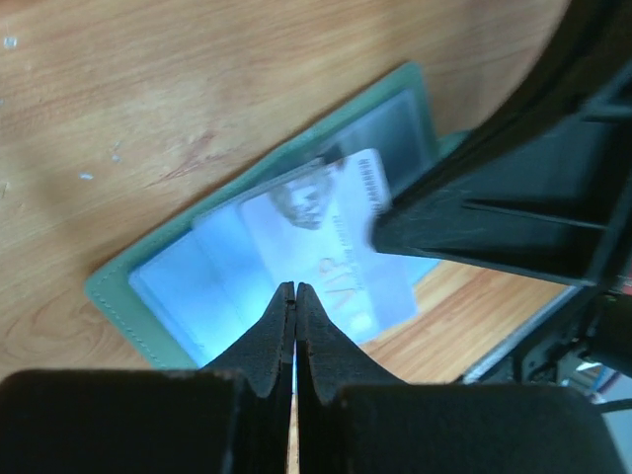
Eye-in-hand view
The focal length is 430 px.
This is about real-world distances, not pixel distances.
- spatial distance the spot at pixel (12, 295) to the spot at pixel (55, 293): 12 mm
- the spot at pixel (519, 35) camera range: 222 mm
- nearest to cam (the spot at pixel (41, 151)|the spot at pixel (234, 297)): the spot at pixel (41, 151)
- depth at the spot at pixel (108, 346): 150 mm
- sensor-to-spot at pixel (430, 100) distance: 201 mm
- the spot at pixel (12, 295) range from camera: 129 mm
